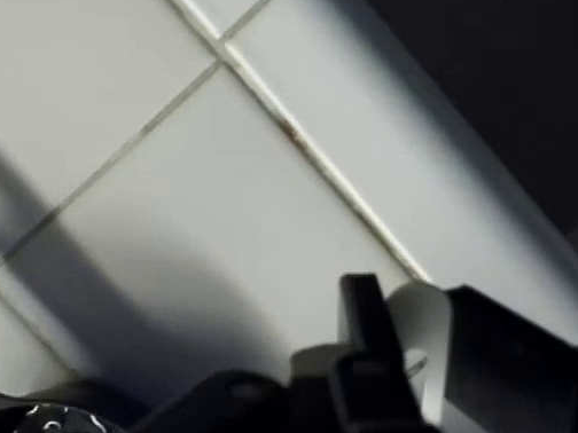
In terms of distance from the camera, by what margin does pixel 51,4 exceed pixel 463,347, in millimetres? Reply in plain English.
Relative to the camera, pixel 51,4 is deeper than pixel 463,347 by 105 mm.
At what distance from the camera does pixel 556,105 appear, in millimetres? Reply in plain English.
The estimated depth of pixel 556,105 from the camera is 1113 mm.
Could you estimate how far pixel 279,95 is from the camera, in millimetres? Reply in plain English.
Pixel 279,95 is at a depth of 253 mm.
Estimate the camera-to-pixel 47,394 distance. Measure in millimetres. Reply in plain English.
The estimated depth of pixel 47,394 from the camera is 245 mm.
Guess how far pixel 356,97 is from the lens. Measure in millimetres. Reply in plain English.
Looking through the camera, pixel 356,97 is about 252 mm away.
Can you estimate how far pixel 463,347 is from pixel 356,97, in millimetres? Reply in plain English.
The estimated distance from pixel 463,347 to pixel 356,97 is 119 mm.
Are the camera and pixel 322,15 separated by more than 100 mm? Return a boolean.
true
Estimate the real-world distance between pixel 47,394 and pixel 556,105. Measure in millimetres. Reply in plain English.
The actual distance between pixel 47,394 and pixel 556,105 is close to 985 mm.
